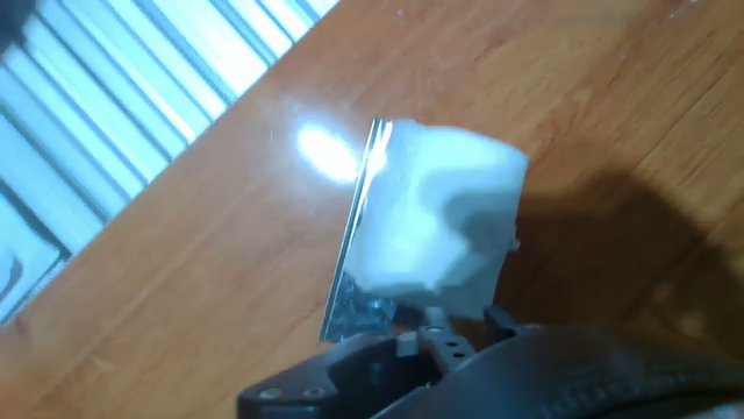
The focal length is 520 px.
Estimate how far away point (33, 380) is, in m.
0.431
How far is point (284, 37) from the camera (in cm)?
41.8
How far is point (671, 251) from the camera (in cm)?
43.0
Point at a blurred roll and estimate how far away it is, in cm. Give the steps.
Location: (436, 221)
Edge pixels: (413, 305), (456, 128)
Span in pixels = sqrt((456 - 413)^2 + (305 - 128)^2) = 182 px
Physical span ≈ 11.0 cm
Depth = focal length * physical span / span in pixels = 520 * 11.0 / 182 = 31.4 cm
